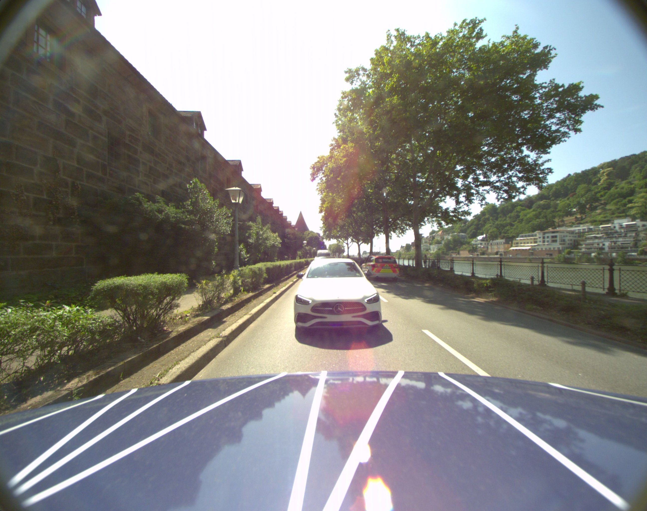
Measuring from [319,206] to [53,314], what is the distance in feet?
136

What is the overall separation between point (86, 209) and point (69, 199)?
0.54 metres

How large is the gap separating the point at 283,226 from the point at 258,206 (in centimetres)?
1727

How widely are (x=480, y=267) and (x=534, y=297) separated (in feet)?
30.8

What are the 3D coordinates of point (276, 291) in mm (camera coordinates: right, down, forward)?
(-2010, 1410, 9557)

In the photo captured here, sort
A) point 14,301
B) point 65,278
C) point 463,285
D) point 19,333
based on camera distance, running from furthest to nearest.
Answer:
1. point 463,285
2. point 65,278
3. point 14,301
4. point 19,333

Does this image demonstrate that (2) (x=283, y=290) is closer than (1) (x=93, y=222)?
No

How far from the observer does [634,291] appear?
24.3 ft

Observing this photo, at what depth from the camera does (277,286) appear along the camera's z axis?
34.1 feet

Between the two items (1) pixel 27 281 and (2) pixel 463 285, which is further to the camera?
(2) pixel 463 285

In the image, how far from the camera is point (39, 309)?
5117 millimetres

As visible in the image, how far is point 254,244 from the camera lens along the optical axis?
63.8 ft

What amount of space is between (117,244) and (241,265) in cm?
941

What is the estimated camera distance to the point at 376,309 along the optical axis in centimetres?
435

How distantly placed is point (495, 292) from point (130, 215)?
13.2 meters

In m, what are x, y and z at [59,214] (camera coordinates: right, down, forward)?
(-7.79, -1.29, 6.66)

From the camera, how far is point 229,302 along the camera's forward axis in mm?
6439

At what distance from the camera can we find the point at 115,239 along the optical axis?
25.3 ft

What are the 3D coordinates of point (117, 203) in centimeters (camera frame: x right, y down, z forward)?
(-727, -191, 799)

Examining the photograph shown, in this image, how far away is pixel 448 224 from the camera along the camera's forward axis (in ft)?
97.4

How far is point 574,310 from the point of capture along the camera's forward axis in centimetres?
536

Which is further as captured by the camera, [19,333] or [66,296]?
[66,296]

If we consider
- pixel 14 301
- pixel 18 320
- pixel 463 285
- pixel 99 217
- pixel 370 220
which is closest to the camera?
pixel 18 320
